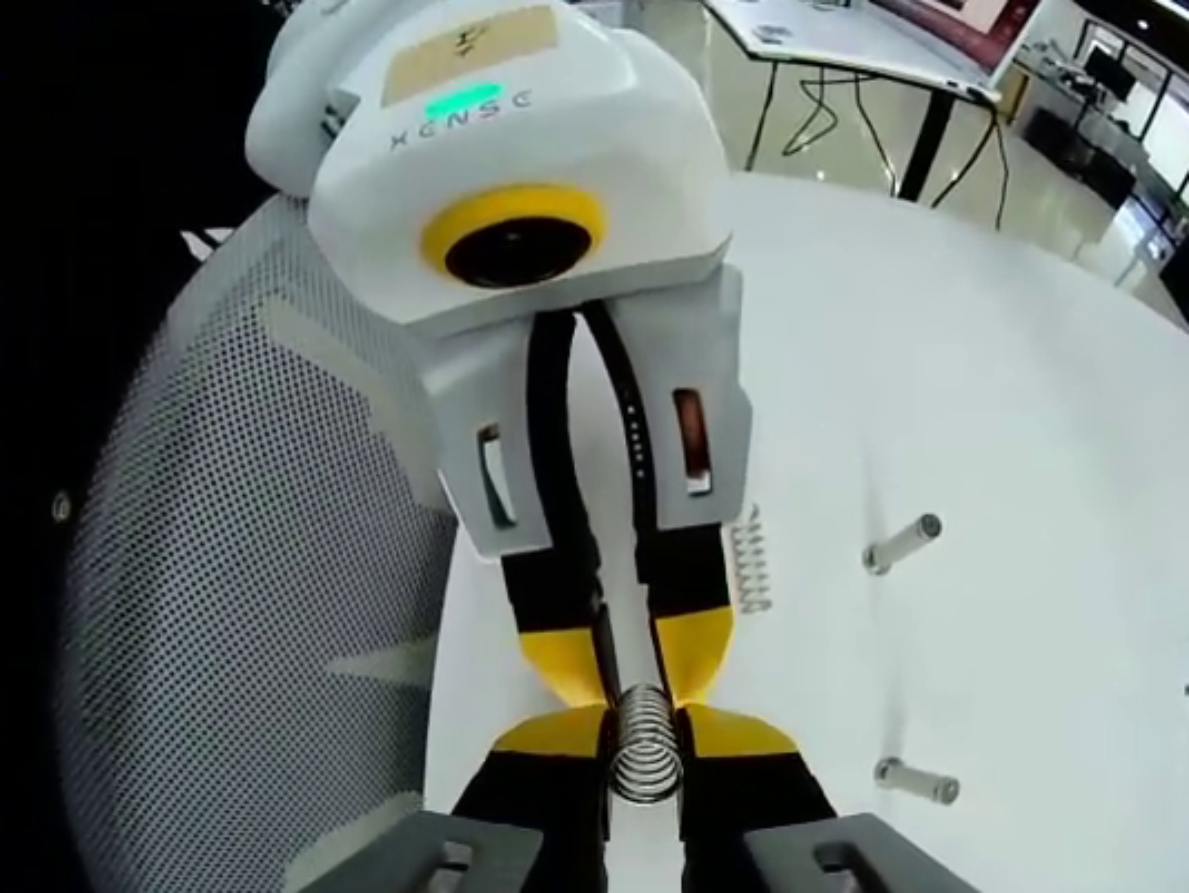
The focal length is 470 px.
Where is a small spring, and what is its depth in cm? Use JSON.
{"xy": [747, 535], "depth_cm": 23.0}
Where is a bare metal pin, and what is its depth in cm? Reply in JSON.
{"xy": [925, 528], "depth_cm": 16.7}
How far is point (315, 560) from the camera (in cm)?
18.7
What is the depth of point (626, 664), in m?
0.212
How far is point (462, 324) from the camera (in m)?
0.097
